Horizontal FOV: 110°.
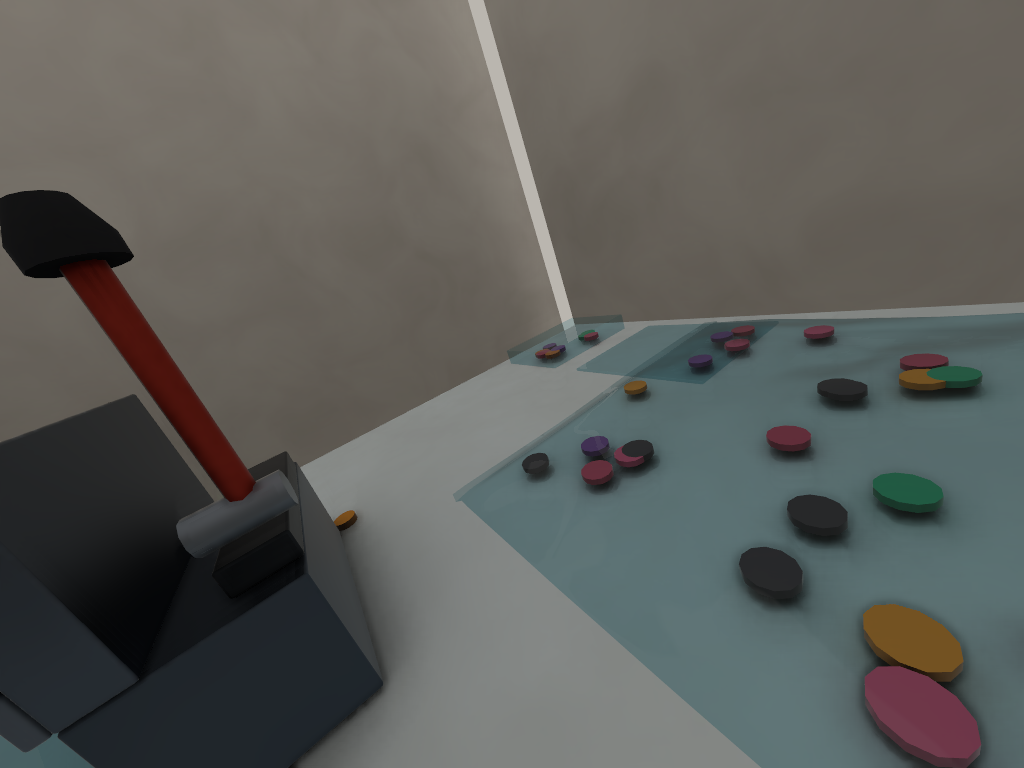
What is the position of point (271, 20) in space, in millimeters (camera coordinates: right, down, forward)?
(-1053, -1591, 1571)

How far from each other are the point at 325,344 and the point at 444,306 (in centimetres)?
67.9

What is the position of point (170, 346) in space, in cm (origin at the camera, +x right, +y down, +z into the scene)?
(-143.5, -15.8, 150.7)

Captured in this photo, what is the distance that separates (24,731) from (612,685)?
259 mm

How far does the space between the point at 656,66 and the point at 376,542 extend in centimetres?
174.5

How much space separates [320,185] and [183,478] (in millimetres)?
1871

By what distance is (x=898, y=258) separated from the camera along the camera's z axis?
1.038m

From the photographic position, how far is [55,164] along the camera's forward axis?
4.243 ft

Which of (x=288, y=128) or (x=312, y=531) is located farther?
(x=288, y=128)

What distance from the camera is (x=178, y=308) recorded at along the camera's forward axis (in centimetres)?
150.8

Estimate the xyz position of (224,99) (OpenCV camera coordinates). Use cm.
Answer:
(-121.5, -120.2, 151.6)

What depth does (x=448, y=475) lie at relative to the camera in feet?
1.486

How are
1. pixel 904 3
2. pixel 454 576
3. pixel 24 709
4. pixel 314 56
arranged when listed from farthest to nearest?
1. pixel 314 56
2. pixel 904 3
3. pixel 454 576
4. pixel 24 709

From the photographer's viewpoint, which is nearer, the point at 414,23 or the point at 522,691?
the point at 522,691

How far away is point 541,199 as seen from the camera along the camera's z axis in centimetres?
203.8

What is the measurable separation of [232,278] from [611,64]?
5.995 ft

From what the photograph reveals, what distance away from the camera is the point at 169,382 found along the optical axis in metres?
0.178

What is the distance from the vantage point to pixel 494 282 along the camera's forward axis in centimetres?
228.8

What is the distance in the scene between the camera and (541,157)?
1.905 meters

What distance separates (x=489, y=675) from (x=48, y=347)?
2060 mm

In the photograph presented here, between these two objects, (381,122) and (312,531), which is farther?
(381,122)

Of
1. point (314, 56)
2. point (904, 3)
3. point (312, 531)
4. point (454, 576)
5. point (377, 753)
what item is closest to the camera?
point (377, 753)

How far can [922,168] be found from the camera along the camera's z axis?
0.933 meters
